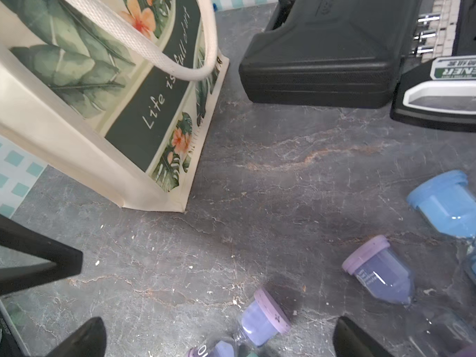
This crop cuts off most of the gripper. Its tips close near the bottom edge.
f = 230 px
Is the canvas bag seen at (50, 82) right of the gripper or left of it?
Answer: For the canvas bag seen at (50, 82), it's left.
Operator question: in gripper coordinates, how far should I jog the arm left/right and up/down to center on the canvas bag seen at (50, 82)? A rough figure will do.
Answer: You'd move 14 centimetres to the left and 9 centimetres up.
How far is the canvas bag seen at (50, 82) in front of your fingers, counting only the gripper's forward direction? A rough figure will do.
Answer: About 14 centimetres.
